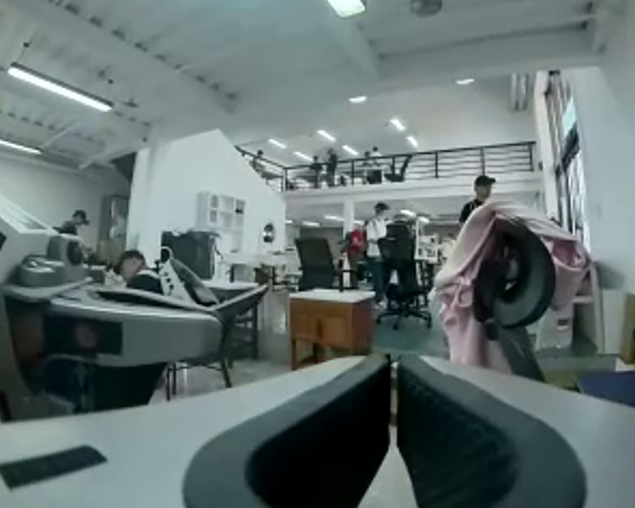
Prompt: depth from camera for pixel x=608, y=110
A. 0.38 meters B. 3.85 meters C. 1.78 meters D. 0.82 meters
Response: C.

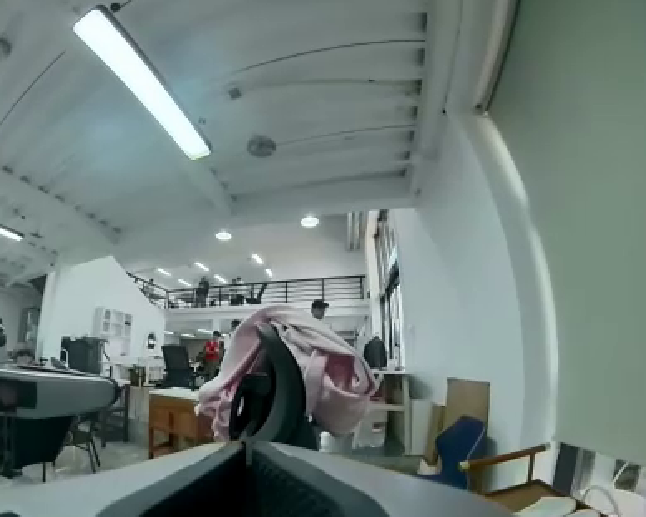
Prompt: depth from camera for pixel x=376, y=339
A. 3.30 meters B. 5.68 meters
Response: B.

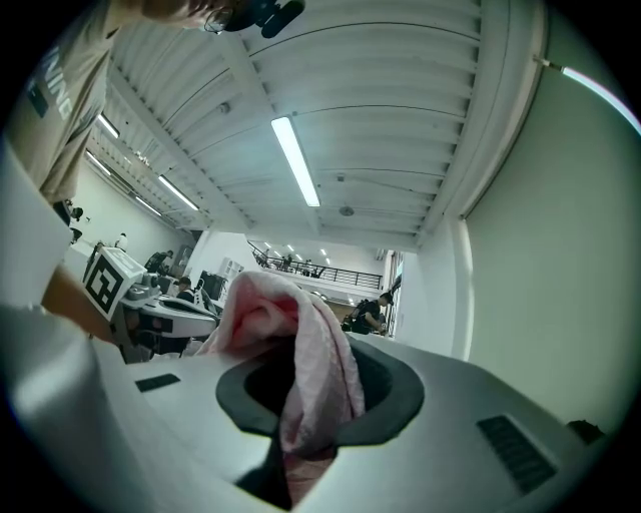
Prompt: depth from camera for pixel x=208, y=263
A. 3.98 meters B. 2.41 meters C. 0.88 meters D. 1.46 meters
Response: A.

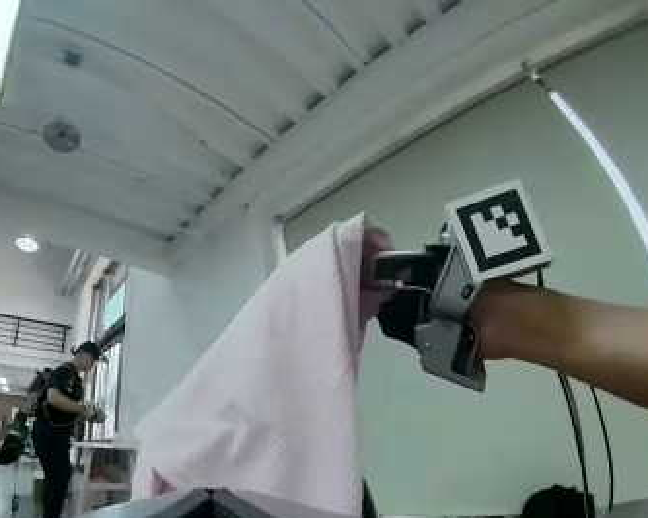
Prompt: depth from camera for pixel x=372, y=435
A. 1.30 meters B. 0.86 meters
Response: A.

